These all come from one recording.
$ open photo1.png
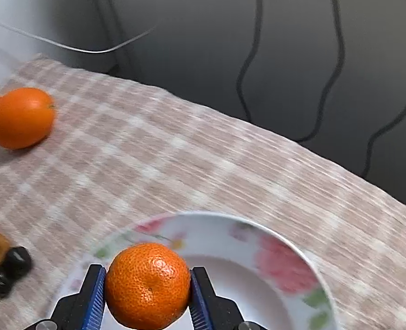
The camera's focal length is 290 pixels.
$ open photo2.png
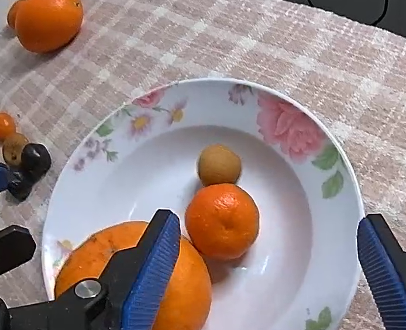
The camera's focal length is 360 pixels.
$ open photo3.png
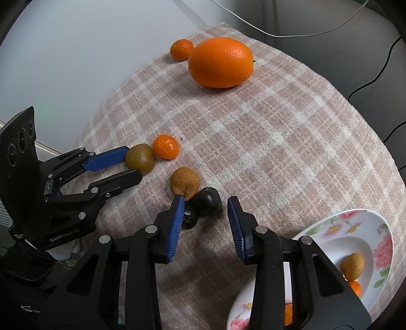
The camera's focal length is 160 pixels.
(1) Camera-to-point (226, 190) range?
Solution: Along the camera's viewing axis, point (226, 190) is 140 mm out.
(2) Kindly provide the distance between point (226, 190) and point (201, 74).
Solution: Point (226, 190) and point (201, 74) are 125 mm apart.
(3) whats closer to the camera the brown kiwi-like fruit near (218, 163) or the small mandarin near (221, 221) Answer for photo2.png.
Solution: Between the brown kiwi-like fruit near (218, 163) and the small mandarin near (221, 221), the one more in the foreground is the small mandarin.
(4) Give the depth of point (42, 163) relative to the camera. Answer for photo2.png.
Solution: The depth of point (42, 163) is 265 mm.
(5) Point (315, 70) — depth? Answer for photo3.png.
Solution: Point (315, 70) is at a depth of 254 mm.
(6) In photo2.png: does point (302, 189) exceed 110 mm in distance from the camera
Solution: yep
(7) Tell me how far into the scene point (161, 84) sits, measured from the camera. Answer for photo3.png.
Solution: Point (161, 84) sits 209 mm from the camera.
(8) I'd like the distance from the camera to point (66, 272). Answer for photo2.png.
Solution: Point (66, 272) appears at a camera distance of 149 mm.
